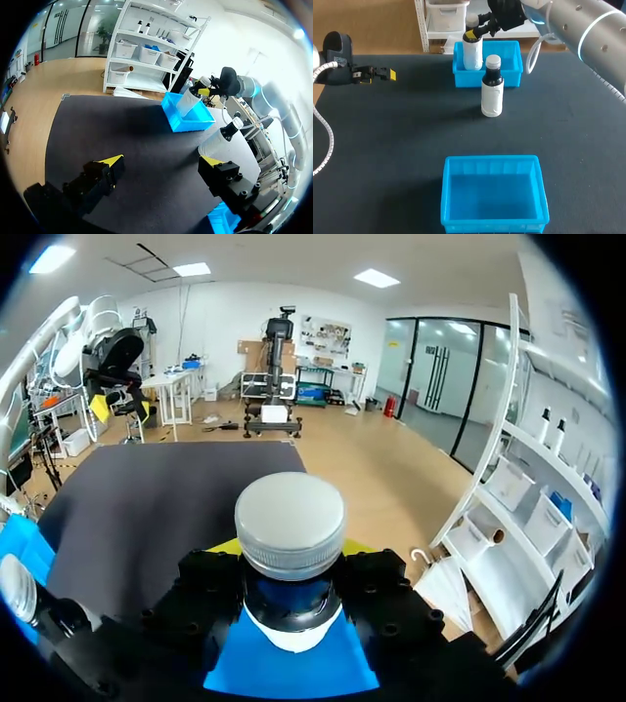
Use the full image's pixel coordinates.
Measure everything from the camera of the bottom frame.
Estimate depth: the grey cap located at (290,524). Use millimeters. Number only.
69
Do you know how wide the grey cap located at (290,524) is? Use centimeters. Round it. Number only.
4
